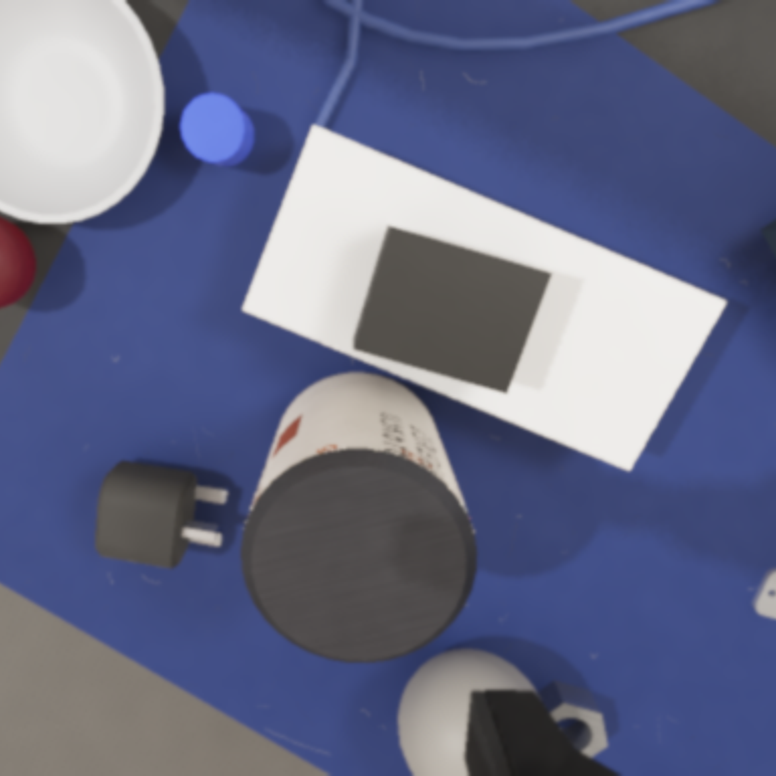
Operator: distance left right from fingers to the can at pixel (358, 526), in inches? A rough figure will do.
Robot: Around 1 inch right.
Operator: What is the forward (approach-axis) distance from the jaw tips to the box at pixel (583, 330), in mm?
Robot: Around 169 millimeters forward.
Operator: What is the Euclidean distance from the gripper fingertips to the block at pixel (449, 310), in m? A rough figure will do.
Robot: 0.16 meters away.
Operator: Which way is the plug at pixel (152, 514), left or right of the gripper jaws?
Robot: For the plug at pixel (152, 514), it's left.
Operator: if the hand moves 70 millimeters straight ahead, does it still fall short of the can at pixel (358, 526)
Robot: Yep.
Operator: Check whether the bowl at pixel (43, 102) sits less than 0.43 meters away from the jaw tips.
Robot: Yep.
